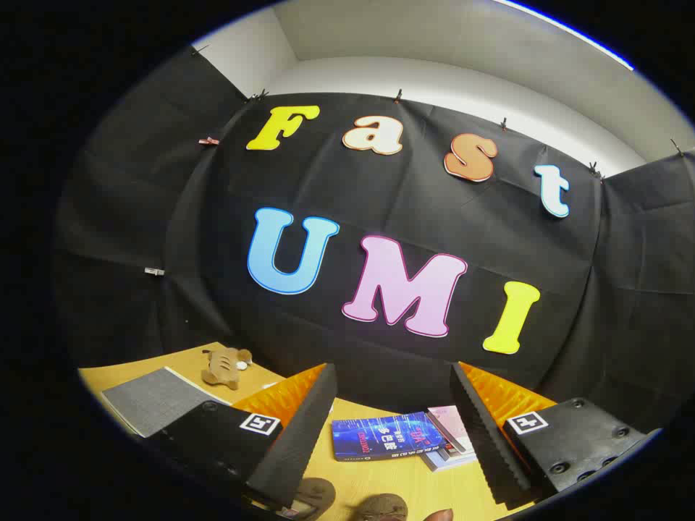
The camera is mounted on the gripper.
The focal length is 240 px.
Between the blue book at <388, 437> and the spot at pixel <276, 366>, the lens is nearest to the blue book at <388, 437>.
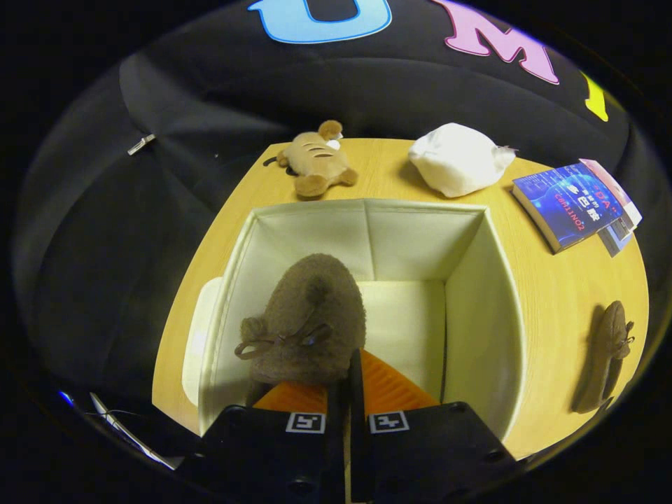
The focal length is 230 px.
Between the spot at pixel <397, 171> and the spot at pixel <204, 322>, the lens is nearest to the spot at pixel <204, 322>.
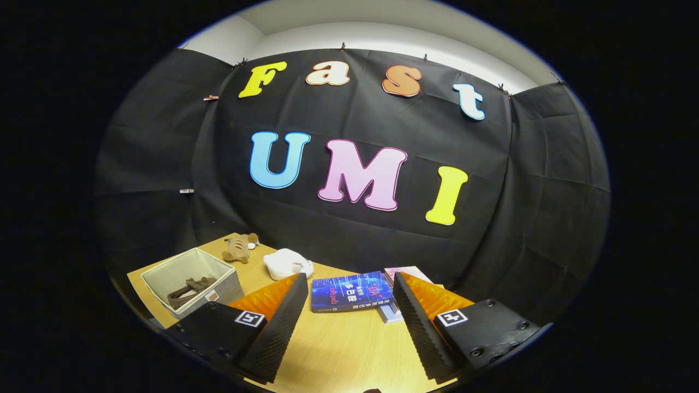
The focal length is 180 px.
Between the white cloth at <286, 263> and the spot at pixel <401, 230>, the lens is nearest to the white cloth at <286, 263>.
